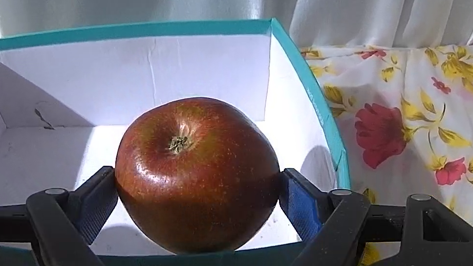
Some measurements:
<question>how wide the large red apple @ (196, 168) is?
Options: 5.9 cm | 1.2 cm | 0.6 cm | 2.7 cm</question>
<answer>5.9 cm</answer>
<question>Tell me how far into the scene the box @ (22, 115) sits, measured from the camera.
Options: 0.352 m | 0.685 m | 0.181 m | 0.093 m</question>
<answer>0.352 m</answer>
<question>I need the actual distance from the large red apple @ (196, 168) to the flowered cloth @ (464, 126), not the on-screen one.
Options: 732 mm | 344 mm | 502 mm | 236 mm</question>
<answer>344 mm</answer>
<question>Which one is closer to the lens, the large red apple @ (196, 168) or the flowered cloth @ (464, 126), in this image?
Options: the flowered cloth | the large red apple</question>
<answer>the large red apple</answer>
